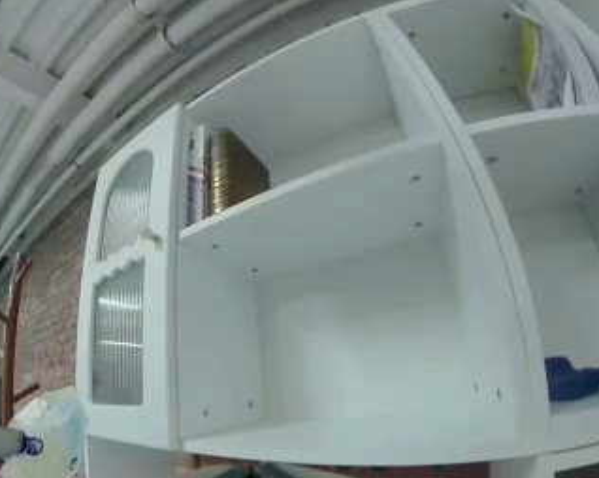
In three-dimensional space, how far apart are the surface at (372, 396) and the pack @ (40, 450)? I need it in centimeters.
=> 48.7 centimeters
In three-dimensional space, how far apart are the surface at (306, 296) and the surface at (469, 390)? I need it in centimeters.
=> 33.7 centimeters
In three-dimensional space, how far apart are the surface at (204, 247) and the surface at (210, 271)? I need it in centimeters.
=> 4.6 centimeters
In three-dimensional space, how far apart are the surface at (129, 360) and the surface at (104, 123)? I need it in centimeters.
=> 145.5 centimeters
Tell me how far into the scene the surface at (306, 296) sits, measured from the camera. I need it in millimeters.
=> 561 millimeters or so.
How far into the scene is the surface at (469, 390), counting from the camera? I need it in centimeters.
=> It's about 38.2 centimeters away.
